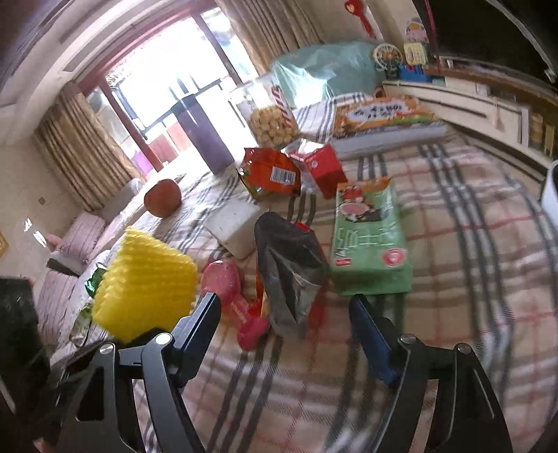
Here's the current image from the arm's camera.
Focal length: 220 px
(1) Pick the nearer of the bright balcony door at pixel x=167, y=80 and pixel x=257, y=200.
Solution: Pixel x=257, y=200
(2) What's the range from the camera to pixel x=368, y=215, in m?
Solution: Around 0.136 meters
(3) As seen in the photo, which lies farther from the camera: pixel x=389, y=232 or pixel x=115, y=232?
Solution: Pixel x=115, y=232
(4) Between the bright balcony door at pixel x=167, y=80 and pixel x=188, y=238, how far is it, in m?
Solution: Around 3.939 meters
(5) Find the depth of pixel x=188, y=238. I need it in m.
Solution: Around 0.286 meters
